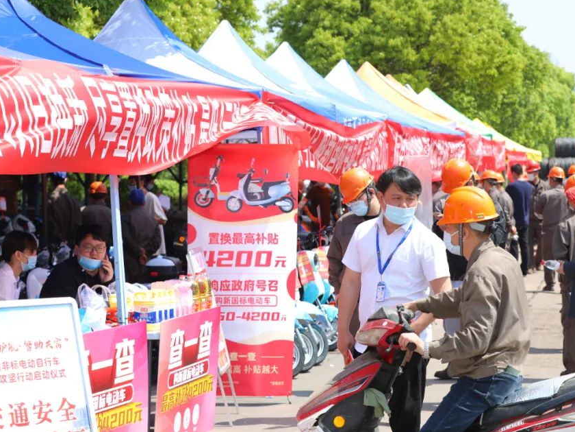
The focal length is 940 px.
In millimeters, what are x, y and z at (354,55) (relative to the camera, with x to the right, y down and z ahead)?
(2634, -6309, 37053)

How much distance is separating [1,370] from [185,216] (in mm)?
9649

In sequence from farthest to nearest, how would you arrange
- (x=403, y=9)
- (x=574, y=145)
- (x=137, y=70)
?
(x=574, y=145) → (x=403, y=9) → (x=137, y=70)

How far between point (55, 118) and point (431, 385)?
5585 mm

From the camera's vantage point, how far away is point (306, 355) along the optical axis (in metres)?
9.90

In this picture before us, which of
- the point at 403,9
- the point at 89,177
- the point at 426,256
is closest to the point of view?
the point at 426,256

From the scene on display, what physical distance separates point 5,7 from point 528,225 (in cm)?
1395

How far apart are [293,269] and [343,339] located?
2366mm

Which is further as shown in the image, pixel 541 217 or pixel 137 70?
pixel 541 217

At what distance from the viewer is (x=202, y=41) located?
28.6 meters

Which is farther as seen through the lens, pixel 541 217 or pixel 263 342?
pixel 541 217

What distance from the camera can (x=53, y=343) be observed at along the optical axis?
521 cm

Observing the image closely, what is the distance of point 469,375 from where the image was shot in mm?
4675

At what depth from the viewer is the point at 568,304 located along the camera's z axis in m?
8.85

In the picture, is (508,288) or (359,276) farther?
(359,276)

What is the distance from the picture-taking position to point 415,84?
1450 inches

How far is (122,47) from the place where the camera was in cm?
911

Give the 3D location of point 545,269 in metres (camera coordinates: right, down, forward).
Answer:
(5.05, 1.04, 18.33)

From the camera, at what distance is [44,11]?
13751 millimetres

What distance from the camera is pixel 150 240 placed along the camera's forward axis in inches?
434

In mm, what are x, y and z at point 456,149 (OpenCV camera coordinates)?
(3357, -1328, 18632)

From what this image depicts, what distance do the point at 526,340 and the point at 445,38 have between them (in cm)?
3288

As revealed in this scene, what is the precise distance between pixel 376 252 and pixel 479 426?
134 centimetres
